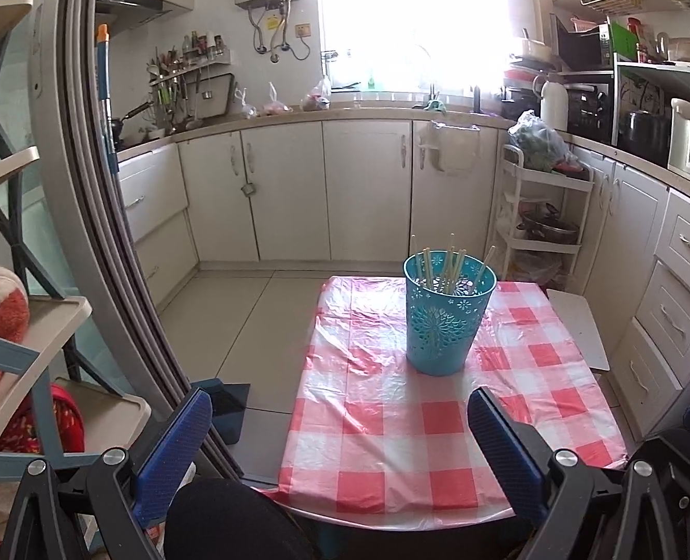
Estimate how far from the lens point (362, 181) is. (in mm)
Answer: ~1330 millimeters
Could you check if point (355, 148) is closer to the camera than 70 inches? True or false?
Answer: true
